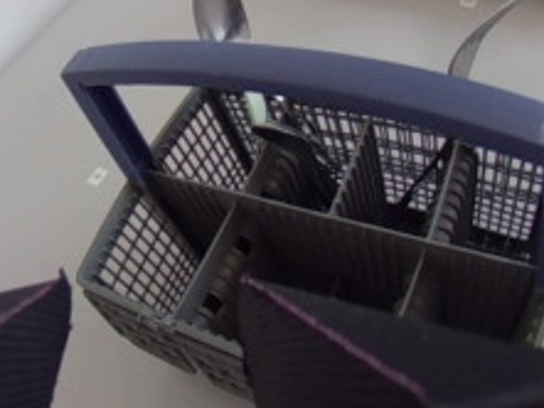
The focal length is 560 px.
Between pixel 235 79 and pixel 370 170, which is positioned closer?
pixel 235 79

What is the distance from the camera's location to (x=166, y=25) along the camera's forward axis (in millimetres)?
578

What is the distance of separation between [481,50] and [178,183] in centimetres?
29.7

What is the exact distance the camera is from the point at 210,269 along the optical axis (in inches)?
10.82

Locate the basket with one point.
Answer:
[139, 261]

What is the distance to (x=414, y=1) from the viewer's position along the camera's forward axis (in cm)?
49.2

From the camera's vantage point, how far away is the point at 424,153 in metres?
0.29

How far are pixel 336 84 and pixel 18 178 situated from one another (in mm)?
436

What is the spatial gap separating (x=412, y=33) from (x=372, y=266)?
276mm

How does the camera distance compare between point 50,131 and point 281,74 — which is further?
point 50,131

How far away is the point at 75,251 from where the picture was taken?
0.44 metres

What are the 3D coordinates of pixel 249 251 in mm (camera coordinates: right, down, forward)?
(-11, 26, 300)

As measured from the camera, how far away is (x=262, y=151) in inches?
11.79

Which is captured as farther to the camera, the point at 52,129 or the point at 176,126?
the point at 52,129

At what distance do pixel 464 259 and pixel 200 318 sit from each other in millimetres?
129

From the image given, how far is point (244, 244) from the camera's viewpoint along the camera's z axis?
0.30 metres

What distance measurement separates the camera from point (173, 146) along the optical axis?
318 mm

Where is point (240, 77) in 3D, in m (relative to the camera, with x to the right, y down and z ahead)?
(-0.010, -0.041, 0.179)
